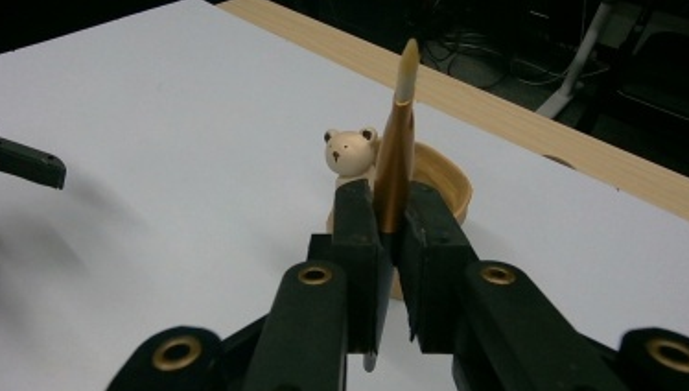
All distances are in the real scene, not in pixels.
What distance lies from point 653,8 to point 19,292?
3.726 ft

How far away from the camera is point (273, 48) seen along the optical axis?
0.491 metres

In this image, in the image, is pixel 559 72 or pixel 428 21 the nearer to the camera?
pixel 559 72

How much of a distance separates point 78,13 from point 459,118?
99.3 centimetres

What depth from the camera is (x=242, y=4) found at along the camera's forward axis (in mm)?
626

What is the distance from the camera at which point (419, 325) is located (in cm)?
7.8

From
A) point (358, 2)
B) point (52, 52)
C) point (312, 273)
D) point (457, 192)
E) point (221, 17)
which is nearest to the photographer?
point (312, 273)

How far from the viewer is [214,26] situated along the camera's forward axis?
52.7cm

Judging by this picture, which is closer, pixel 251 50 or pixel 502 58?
pixel 251 50

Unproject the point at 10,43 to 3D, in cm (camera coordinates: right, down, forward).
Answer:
(-72.4, -33.0, 86.6)

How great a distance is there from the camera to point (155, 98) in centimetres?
41.1

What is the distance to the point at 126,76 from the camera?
438 millimetres

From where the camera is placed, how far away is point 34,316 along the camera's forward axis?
0.249 metres

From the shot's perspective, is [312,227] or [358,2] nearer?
[312,227]

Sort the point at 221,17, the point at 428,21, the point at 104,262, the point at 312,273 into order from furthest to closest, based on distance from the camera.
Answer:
the point at 428,21 > the point at 221,17 > the point at 104,262 > the point at 312,273

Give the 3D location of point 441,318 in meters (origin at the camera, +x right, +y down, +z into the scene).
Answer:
(0.018, 0.023, 0.076)

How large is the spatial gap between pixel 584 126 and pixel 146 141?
1.093 m

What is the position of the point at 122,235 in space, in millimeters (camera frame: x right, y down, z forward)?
(-162, 29, 294)

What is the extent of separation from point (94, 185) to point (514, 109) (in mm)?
426

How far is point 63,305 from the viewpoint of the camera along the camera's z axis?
255mm

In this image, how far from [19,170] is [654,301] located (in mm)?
423

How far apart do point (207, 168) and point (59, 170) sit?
4.28 inches

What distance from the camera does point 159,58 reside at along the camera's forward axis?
466mm
